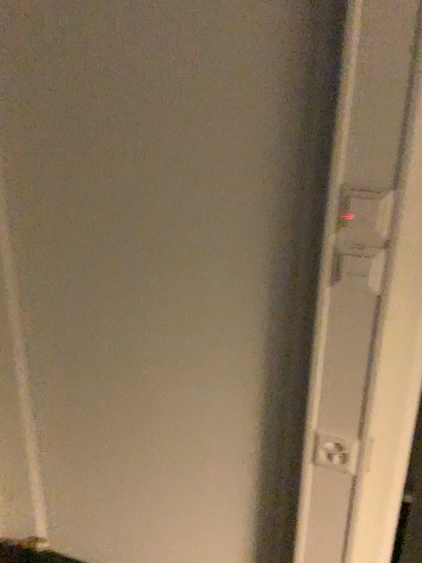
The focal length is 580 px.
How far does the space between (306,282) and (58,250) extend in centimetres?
59

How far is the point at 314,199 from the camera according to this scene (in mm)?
1077

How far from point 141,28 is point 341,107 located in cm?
43

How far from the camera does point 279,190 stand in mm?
1122

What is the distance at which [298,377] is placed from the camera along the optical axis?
121 centimetres

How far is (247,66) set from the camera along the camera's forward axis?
1.05m

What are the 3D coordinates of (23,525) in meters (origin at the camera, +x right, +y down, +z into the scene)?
(-0.57, 0.74, 1.75)

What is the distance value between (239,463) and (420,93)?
91 cm

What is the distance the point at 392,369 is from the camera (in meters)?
1.14

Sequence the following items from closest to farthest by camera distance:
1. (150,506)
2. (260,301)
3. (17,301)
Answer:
(260,301) < (17,301) < (150,506)

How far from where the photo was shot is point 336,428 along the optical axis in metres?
1.15

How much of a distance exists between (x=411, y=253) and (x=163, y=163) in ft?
1.70

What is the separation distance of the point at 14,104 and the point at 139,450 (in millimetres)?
885

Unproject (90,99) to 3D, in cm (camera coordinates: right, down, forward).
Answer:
(-25, -37, 118)

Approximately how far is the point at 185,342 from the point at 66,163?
47cm

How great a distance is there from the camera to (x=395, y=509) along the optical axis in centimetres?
133

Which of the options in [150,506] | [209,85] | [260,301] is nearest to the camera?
[209,85]

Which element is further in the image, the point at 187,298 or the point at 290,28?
the point at 187,298

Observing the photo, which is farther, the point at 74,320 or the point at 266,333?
the point at 74,320

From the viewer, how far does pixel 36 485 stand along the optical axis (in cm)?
167

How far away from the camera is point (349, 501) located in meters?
1.22

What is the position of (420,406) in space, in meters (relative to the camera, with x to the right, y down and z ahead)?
(0.46, 0.27, 1.26)
